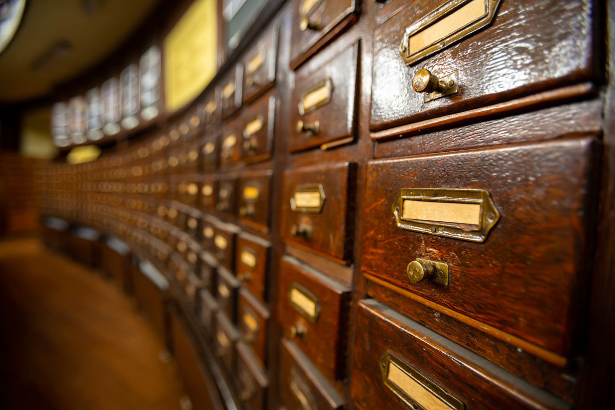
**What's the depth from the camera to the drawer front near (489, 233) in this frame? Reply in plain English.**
Seen from the camera, the drawer front near (489, 233) lies at a depth of 18.3 cm.

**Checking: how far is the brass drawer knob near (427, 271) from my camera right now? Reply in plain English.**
The photo places the brass drawer knob near (427, 271) at a depth of 20.9 cm.

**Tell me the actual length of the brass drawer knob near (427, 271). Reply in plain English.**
The estimated length of the brass drawer knob near (427, 271) is 2.7 cm.

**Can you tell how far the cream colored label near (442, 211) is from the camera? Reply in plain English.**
The camera's distance to the cream colored label near (442, 211) comes out to 20.9 cm.

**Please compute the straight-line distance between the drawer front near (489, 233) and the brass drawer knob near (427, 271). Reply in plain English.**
A string stretched from the drawer front near (489, 233) to the brass drawer knob near (427, 271) would measure 4.5 cm.

